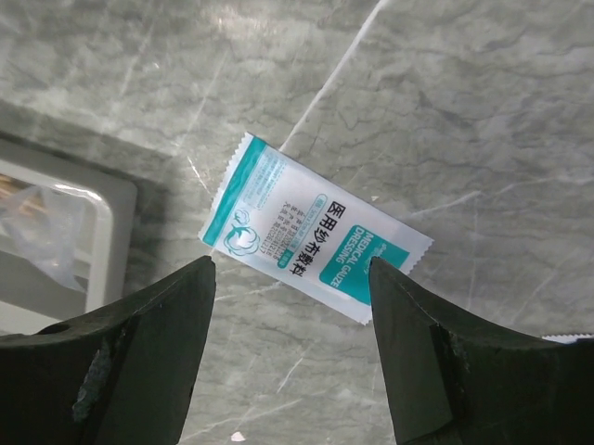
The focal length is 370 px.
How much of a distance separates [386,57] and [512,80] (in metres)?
0.053

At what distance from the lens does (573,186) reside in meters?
0.161

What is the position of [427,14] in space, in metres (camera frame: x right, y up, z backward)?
(0.049, 0.082, -0.143)

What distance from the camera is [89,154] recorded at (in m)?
0.178

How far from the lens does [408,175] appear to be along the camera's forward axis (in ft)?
0.545

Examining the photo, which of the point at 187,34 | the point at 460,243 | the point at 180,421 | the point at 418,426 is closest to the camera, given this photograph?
the point at 418,426

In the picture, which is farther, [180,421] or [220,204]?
[220,204]

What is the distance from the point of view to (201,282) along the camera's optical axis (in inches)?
5.06

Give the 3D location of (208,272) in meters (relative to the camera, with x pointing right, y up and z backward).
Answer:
(-0.036, -0.019, -0.137)

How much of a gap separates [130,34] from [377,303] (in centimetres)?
15.2

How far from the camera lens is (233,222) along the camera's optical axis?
0.183 m

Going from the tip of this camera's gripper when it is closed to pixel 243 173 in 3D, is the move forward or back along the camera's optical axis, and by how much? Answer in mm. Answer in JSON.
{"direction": "forward", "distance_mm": 24}

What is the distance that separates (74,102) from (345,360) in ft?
0.627

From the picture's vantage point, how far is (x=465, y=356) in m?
0.059

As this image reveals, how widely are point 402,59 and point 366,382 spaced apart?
171 millimetres

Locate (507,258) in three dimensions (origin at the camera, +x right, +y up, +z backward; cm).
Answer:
(9.8, -1.8, -17.5)

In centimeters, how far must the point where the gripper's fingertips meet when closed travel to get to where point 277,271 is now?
4.2

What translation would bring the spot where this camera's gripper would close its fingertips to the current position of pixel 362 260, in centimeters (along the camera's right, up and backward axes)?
(3.5, -0.1, -3.3)

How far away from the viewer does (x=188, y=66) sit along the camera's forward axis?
0.159 meters

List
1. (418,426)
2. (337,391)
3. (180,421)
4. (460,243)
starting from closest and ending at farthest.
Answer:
(418,426)
(180,421)
(460,243)
(337,391)

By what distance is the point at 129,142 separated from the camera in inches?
6.83

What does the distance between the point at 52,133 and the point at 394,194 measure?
0.168 m

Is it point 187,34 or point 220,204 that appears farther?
point 220,204

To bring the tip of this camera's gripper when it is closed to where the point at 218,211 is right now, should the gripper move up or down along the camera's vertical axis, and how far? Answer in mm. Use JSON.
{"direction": "up", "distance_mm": 23}

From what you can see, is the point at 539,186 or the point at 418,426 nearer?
the point at 418,426

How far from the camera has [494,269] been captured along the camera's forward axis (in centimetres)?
17.8

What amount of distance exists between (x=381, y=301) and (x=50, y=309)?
0.614ft
